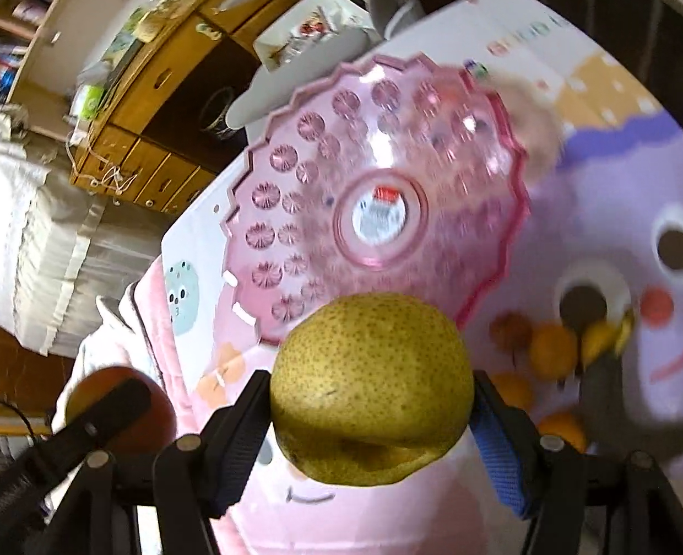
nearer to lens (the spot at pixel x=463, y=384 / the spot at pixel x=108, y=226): The spot at pixel x=463, y=384
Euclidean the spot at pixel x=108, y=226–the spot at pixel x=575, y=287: 158.7 centimetres
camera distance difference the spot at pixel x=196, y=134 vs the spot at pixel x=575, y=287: 111.1 centimetres
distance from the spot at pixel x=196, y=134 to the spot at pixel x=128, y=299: 85.6 centimetres
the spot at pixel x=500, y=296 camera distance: 24.2 centimetres
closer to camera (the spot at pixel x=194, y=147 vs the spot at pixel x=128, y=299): The spot at pixel x=128, y=299
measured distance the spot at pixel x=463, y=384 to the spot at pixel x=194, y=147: 148.2 centimetres
